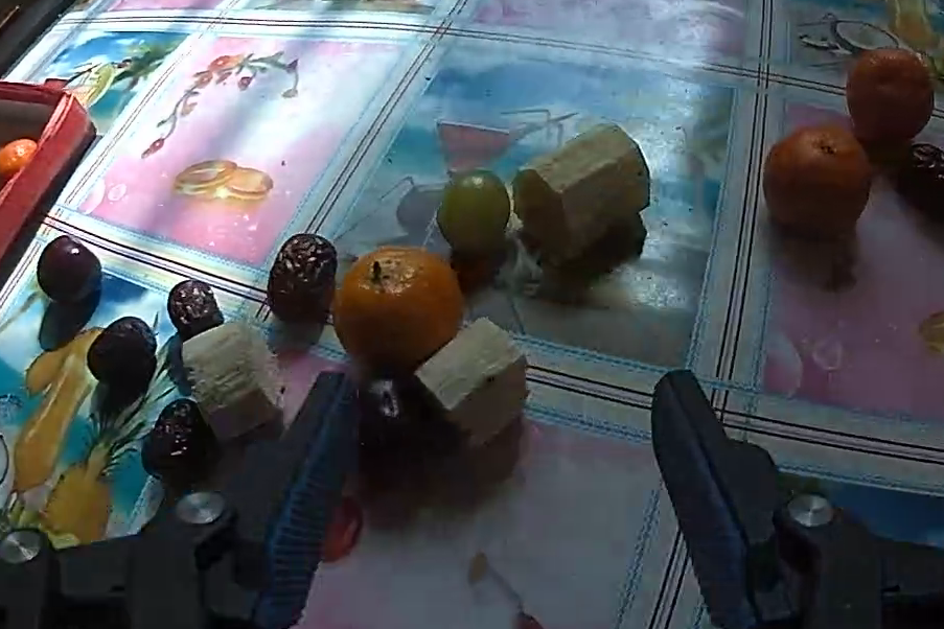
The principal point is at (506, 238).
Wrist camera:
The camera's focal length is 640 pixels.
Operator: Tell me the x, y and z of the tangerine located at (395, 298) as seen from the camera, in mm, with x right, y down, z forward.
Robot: (-28, 19, 167)
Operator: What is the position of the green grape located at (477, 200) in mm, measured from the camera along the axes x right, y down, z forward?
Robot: (-8, -8, 199)
